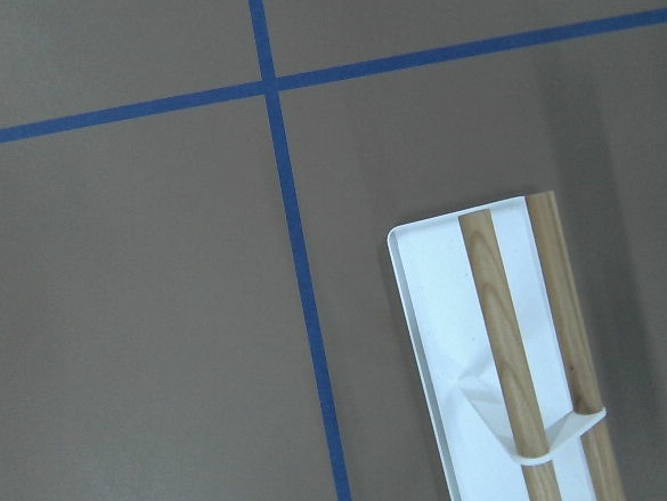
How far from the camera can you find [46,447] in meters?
0.393

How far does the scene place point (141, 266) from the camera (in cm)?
38.6

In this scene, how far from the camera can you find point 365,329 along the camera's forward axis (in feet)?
1.249

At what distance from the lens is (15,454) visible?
15.52 inches

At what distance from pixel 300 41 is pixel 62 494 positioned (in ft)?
1.226

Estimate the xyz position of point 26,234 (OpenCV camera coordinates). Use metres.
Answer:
(-0.224, -0.012, 0.388)

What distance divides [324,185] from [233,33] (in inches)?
4.95

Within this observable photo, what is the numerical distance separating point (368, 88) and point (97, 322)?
259mm

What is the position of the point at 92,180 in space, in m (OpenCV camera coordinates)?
(-0.174, -0.050, 0.385)

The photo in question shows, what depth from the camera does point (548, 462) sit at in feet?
0.827

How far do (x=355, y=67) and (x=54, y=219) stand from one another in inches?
9.58

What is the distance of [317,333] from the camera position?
1.254ft

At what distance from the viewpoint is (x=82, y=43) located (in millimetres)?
382

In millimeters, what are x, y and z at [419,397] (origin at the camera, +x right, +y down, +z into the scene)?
(61, 105, 380)

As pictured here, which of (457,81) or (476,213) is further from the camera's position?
(457,81)

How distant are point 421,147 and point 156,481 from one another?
0.309 meters

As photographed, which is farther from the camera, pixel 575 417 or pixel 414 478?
pixel 414 478

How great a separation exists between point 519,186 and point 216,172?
21.5cm

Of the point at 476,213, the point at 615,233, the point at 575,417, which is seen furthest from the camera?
the point at 615,233

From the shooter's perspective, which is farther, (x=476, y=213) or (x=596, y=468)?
(x=596, y=468)

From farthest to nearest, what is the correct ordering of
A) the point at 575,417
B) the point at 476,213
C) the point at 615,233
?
the point at 615,233
the point at 575,417
the point at 476,213

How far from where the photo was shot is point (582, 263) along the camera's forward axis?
37.2 centimetres

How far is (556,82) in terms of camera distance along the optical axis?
368mm
